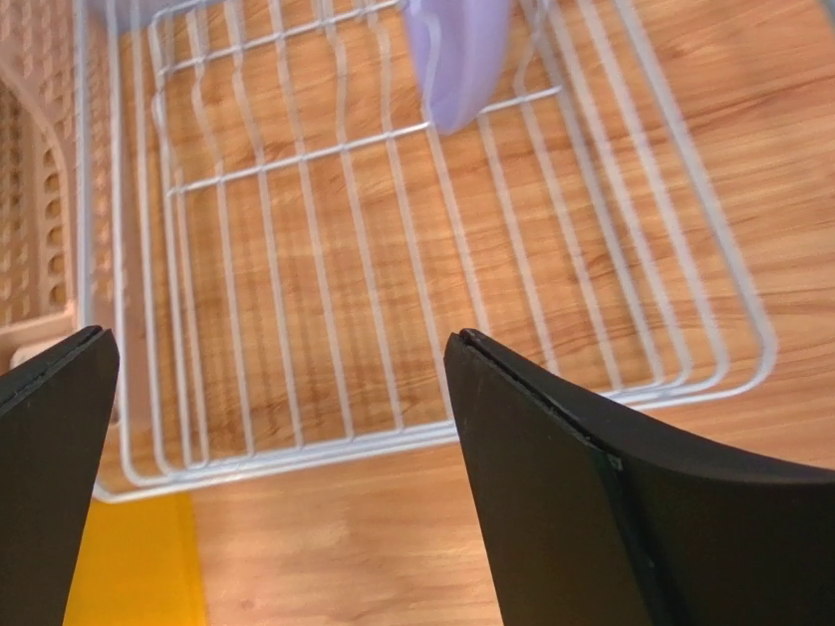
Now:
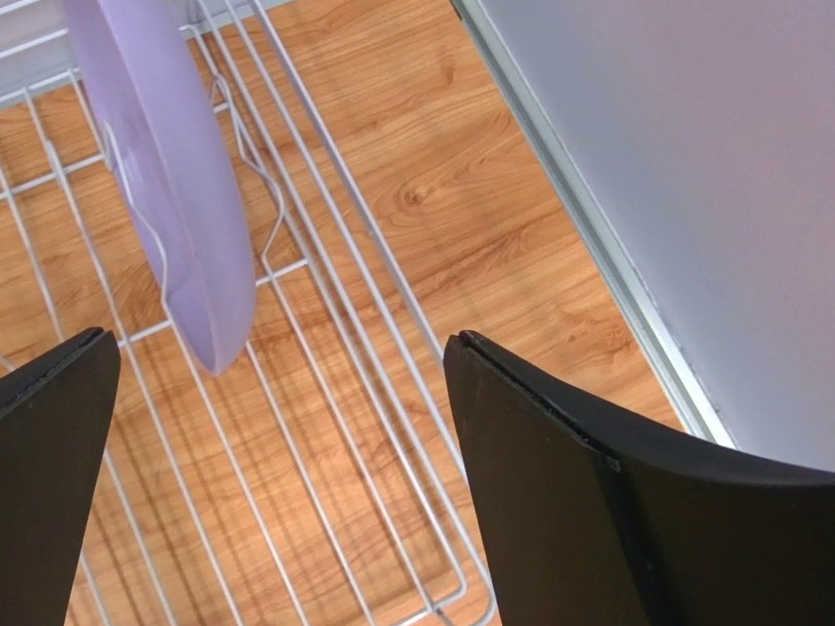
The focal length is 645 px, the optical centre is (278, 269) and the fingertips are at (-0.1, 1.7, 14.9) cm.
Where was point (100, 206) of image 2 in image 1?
[391, 39]
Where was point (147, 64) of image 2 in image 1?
out of view
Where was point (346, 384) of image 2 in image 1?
[575, 201]
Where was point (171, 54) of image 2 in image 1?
out of view
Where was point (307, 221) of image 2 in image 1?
[570, 64]
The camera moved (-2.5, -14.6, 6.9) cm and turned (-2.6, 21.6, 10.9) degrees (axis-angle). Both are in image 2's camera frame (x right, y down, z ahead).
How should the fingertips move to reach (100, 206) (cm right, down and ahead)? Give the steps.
Match in image 1: (391, 39)
Lens distortion: small
Corrected for the turn = (391, 39) rotated by (2.6, -21.6, -10.9) degrees = (95, 6)
Shift in y = 6 − 206 = -200 px
Pixels from centre = 6 − 269 = -263 px
Depth = (focal length × move down − pixels from centre × move ahead) / shift = (645 × (-14.6) − (-263) × 6.9) / (-200) = (-9417 − (-1814.7)) / (-200) = -7602.3 / (-200) = 38.0 cm
Right of the camera = (x − centre x) × depth / focal length = (100 − 278) × 38.0 / 645 = -10.5 cm
Down from the camera = (y − centre y) × depth / focal length = (206 − 269) × 38.0 / 645 = -3.7 cm
Offset = (right, down, depth) − fingertips = (-10.5, -3.7, 38.0) − (-0.1, 1.7, 14.9) = (-10.4, -5.4, 23.1) cm
Between the fingers? no
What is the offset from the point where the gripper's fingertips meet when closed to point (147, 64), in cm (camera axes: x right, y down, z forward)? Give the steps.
Match in image 1: out of view, so can't triangulate
Depth by eye ≈ 19.4 cm
Right of the camera = (x − centre x) × depth / focal length = (147 − 278) × 19.4 / 645 = -3.9 cm
Down from the camera = (y − centre y) × depth / focal length = (64 − 269) × 19.4 / 645 = -6.2 cm
Offset = (right, down, depth) − fingertips = (-3.9, -6.2, 19.4) − (-0.1, 1.7, 14.9) = (-3.8, -7.9, 4.5) cm
Between the fingers? no
